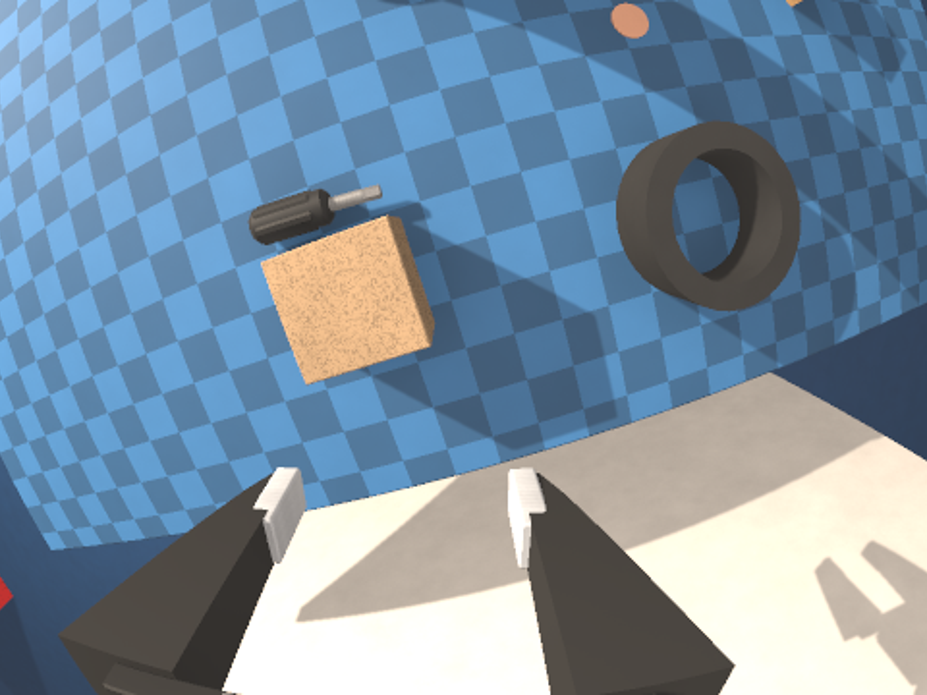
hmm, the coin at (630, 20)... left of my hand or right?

right

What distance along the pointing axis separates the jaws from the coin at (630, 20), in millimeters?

174 mm

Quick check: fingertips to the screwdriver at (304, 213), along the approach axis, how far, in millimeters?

151 mm

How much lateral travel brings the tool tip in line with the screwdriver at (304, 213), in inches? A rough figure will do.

3 in to the left

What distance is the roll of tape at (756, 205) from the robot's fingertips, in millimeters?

270 mm

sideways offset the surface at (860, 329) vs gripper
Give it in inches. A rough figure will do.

14 in to the right

